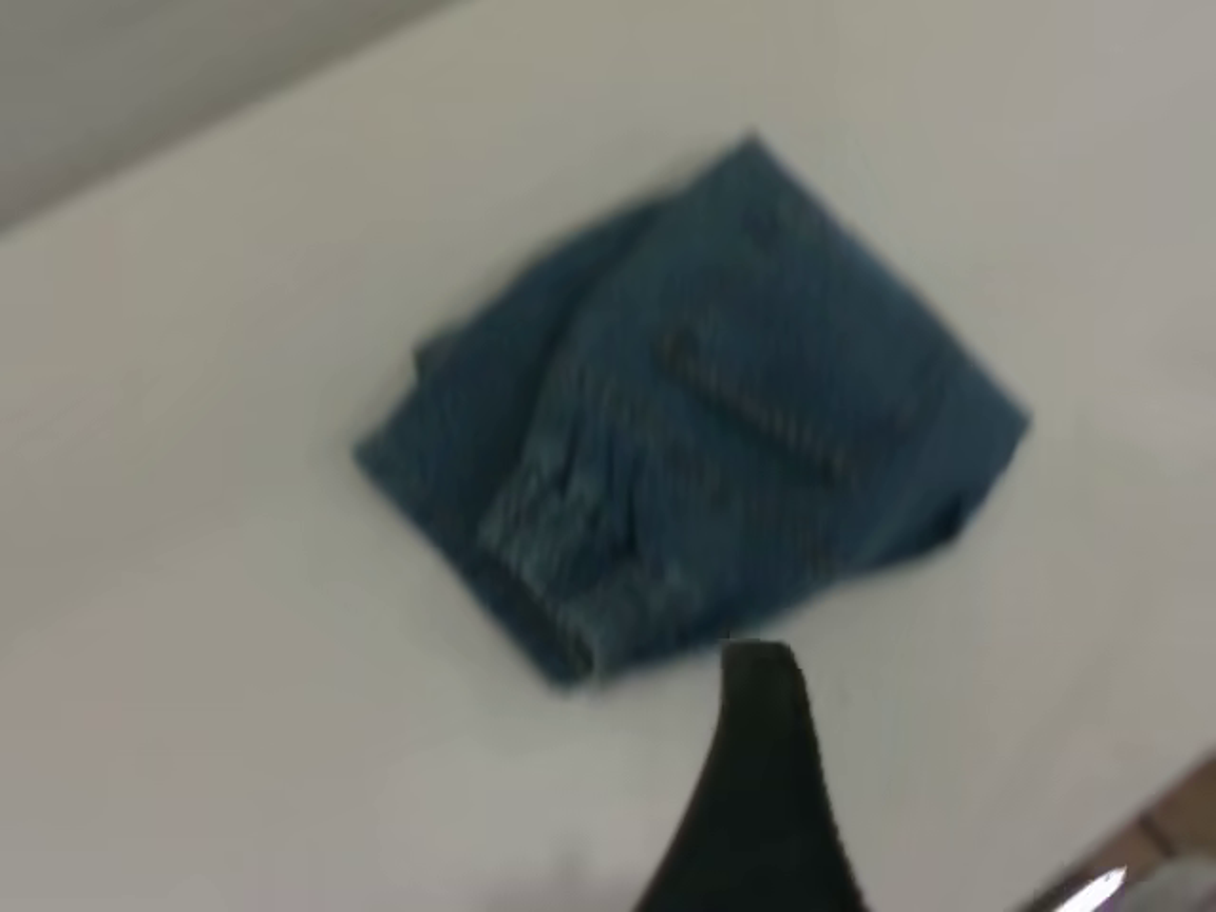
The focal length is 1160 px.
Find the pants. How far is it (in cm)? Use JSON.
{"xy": [703, 417], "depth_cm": 55.2}
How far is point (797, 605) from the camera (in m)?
0.543
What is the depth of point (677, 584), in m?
0.503
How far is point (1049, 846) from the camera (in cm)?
55.3
